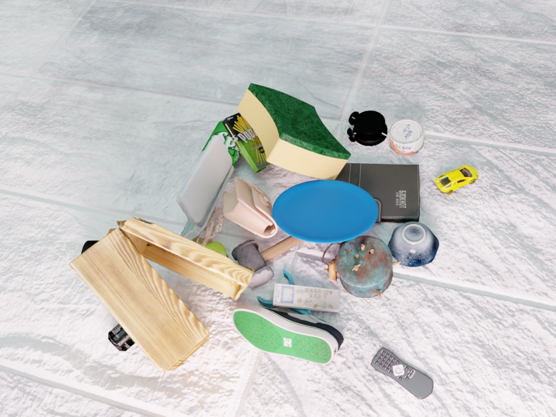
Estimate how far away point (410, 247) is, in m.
1.115
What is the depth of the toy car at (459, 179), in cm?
123.9
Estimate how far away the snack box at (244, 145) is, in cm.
130.7
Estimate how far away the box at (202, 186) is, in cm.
118.2
